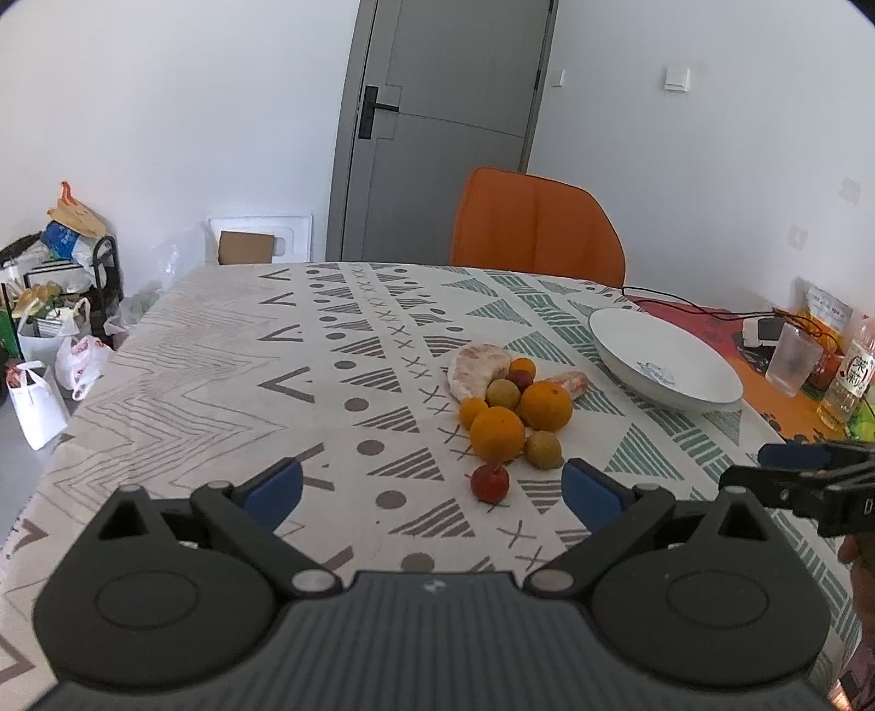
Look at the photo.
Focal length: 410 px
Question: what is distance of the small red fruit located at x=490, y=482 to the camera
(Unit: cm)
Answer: 24.1 centimeters

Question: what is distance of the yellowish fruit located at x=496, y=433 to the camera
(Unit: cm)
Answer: 26.7 centimeters

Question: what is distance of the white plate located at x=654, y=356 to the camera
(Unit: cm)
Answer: 45.9 centimeters

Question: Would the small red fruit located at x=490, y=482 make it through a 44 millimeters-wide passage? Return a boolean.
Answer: true

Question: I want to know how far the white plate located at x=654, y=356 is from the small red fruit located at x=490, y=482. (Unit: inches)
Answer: 13.3 inches

